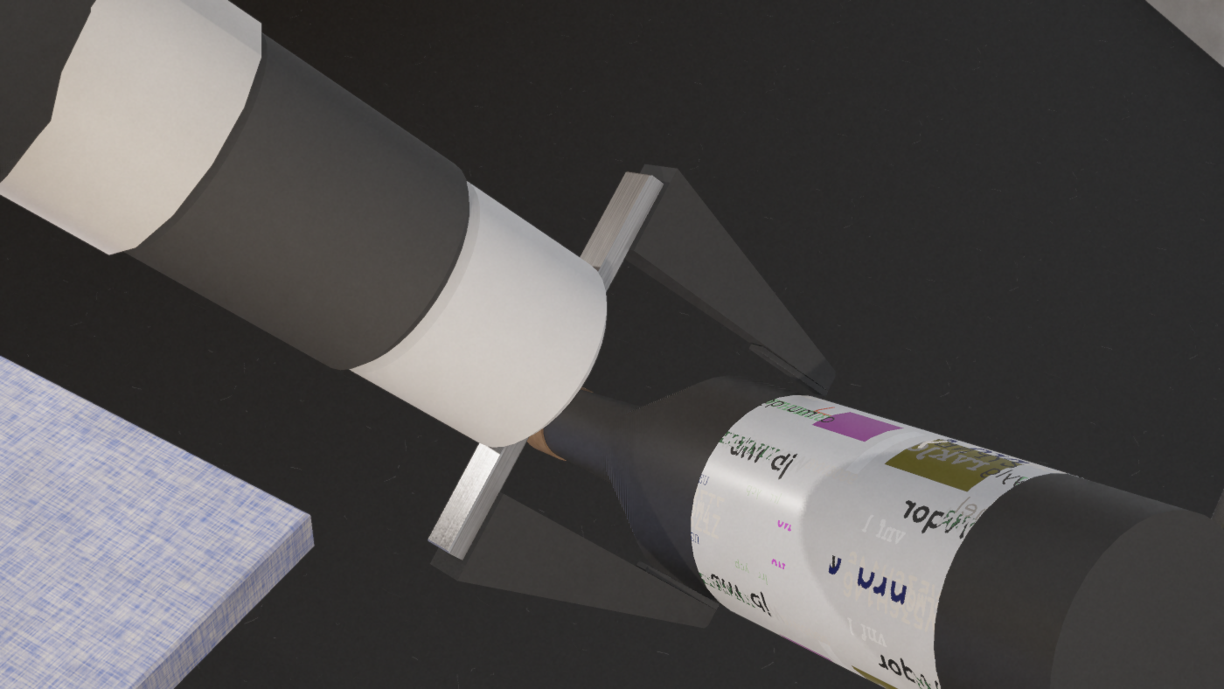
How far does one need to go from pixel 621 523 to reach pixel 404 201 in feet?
5.146

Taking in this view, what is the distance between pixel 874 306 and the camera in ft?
7.477

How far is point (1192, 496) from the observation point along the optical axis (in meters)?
2.034

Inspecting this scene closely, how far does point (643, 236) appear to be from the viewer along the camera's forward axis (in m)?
0.481

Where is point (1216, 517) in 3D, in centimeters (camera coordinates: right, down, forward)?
(54.1, 15.4, 146.0)

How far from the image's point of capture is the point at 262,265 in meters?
0.401

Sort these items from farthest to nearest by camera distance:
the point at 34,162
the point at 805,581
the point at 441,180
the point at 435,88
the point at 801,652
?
the point at 435,88 > the point at 801,652 > the point at 805,581 > the point at 441,180 > the point at 34,162

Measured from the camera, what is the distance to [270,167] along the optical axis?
391mm

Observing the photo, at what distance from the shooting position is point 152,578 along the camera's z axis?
870 mm

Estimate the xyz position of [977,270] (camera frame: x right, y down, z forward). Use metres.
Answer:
(0.526, -0.106, 2.348)

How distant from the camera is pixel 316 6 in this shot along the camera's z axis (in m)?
2.809

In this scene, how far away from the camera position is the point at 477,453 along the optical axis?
47.9cm

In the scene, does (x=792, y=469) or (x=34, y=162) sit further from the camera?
(x=792, y=469)

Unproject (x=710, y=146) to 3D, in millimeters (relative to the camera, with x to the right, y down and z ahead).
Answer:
(154, -309, 2549)

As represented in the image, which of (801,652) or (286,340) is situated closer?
(286,340)

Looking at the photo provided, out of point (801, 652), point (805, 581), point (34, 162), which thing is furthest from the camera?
point (801, 652)

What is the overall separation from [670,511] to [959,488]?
11.5 cm

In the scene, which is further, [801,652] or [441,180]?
[801,652]

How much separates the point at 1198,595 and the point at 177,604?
583 millimetres

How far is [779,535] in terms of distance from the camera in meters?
0.483

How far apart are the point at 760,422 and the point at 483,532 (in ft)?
0.330

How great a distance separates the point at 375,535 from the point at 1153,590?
158.3 cm

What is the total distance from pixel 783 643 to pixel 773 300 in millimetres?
1374
